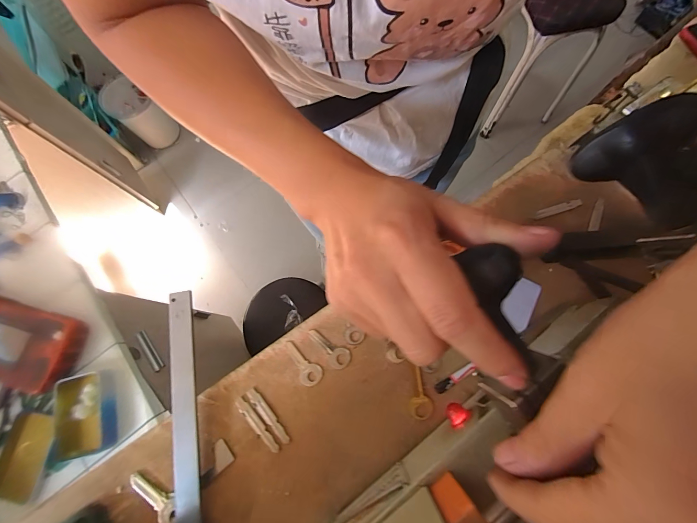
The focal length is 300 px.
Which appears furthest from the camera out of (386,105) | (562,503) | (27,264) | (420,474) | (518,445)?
(27,264)

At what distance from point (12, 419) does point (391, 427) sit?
0.514 m

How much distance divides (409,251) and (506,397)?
77mm

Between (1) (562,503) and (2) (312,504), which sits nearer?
(1) (562,503)

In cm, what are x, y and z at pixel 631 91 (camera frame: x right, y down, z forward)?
(38.3, -22.9, 40.6)

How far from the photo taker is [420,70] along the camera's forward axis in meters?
0.259

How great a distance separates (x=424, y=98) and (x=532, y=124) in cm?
131.0

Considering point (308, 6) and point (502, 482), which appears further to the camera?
point (308, 6)

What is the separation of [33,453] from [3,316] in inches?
7.31

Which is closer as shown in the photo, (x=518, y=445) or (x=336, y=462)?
(x=518, y=445)

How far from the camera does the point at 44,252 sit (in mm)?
463

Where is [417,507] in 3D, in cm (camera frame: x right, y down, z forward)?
(3.9, 14.0, 17.1)

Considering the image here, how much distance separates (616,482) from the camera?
7.6 centimetres

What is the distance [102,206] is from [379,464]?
1272 millimetres

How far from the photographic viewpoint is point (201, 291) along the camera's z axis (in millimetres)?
1151

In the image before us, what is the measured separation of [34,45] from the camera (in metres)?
1.107

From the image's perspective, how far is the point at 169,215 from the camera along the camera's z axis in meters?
1.263

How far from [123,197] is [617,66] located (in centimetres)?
224.0

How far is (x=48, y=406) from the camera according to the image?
0.403 meters

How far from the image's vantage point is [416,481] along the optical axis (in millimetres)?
188

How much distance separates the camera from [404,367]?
9.97 inches

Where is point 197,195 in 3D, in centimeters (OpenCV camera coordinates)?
(-63.8, -27.9, 126.6)

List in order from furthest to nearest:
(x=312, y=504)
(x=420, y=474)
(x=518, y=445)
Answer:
1. (x=312, y=504)
2. (x=420, y=474)
3. (x=518, y=445)
